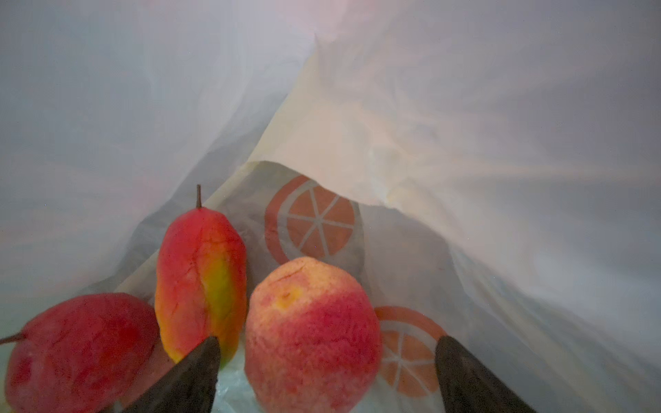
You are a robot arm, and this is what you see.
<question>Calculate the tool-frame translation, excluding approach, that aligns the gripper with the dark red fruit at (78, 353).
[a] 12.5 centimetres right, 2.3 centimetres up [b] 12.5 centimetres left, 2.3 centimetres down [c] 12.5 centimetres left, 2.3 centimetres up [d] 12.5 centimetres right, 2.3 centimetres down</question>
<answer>[b]</answer>
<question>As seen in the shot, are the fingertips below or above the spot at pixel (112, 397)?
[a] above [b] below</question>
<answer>[a]</answer>
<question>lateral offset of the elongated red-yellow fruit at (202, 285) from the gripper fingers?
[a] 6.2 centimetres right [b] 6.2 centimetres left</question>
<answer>[b]</answer>
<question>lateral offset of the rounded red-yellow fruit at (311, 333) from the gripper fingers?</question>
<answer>0.7 centimetres left</answer>
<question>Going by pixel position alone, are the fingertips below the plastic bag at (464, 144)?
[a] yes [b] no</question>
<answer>[a]</answer>
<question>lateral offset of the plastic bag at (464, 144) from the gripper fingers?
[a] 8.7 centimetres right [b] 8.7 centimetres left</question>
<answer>[a]</answer>
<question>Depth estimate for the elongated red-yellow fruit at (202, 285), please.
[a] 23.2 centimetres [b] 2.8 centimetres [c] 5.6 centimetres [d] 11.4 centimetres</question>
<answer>[d]</answer>
